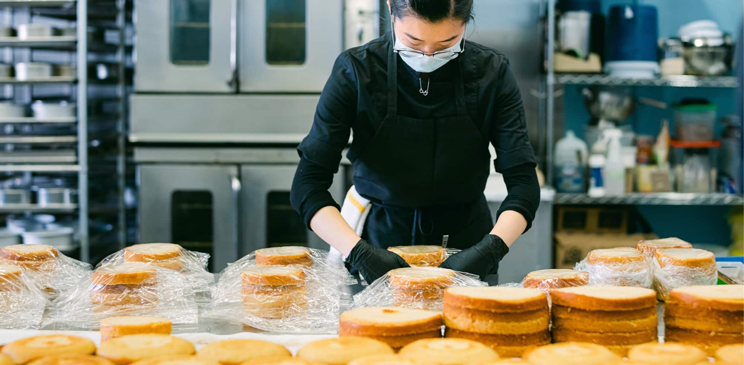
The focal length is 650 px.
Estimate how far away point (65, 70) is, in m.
2.850
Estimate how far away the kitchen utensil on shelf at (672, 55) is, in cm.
308.6
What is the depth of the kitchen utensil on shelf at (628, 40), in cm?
306.8
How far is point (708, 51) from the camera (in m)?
3.096
